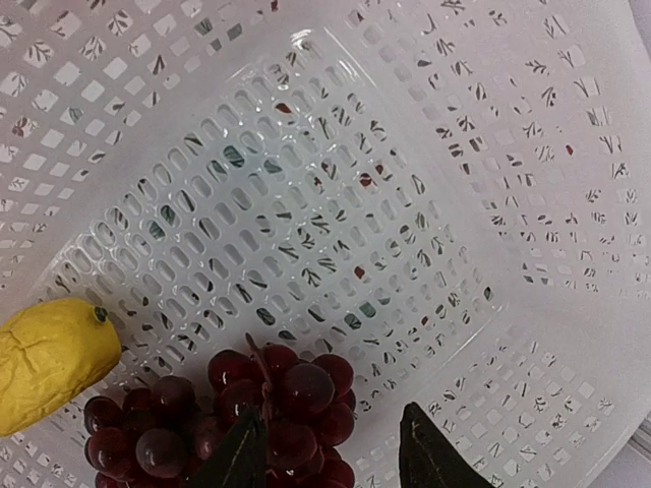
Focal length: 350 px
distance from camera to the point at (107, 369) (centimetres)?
About 12.1 centimetres.
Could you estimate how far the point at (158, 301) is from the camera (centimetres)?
About 14.7 centimetres.
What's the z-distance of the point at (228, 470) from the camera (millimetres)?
About 61 millimetres.
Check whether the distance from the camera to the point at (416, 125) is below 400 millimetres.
Yes.
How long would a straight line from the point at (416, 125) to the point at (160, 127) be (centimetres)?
About 11.5 centimetres.
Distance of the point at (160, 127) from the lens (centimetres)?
About 13.2 centimetres.
